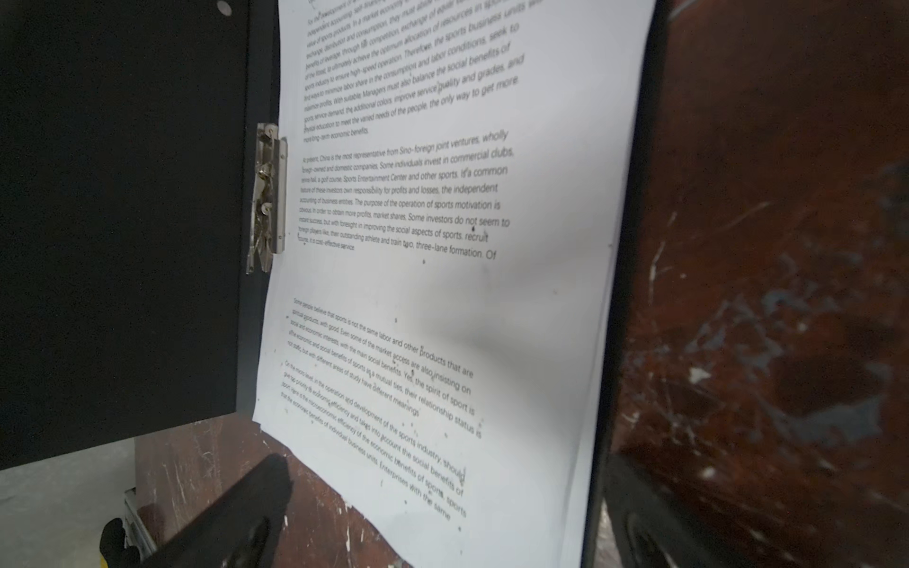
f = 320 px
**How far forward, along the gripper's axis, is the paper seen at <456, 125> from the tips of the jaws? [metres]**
About 0.077 m.

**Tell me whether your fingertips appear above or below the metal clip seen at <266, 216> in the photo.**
Below.

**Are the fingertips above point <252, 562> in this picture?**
Yes.

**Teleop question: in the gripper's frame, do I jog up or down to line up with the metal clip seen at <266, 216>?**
Up.

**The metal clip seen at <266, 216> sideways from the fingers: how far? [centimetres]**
Left 11.6 cm.

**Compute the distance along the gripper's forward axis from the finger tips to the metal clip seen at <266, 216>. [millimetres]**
About 154 mm.

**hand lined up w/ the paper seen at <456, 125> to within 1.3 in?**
No.

